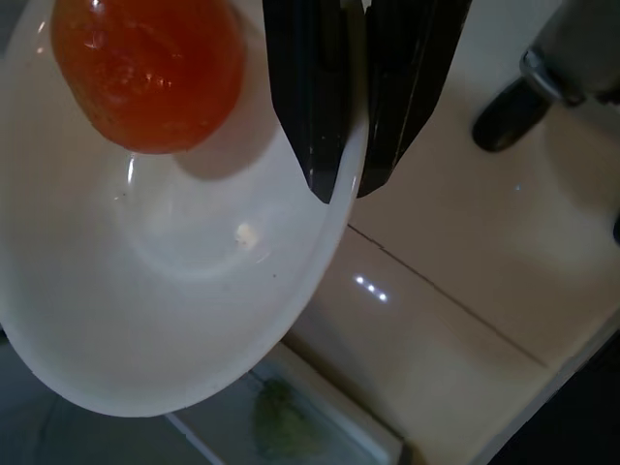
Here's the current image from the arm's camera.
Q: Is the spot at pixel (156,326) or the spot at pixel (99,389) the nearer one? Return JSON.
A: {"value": "spot at pixel (99,389)"}
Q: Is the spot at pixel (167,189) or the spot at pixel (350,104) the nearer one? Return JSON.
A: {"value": "spot at pixel (350,104)"}
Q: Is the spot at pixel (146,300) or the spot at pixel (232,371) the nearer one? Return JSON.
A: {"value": "spot at pixel (232,371)"}
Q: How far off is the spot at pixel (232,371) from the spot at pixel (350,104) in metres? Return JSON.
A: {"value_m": 0.066}
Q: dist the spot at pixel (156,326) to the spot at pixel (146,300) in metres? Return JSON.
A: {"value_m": 0.015}
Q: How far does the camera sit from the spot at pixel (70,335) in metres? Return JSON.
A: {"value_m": 0.129}
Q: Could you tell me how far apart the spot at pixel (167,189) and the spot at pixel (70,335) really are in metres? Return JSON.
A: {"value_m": 0.064}
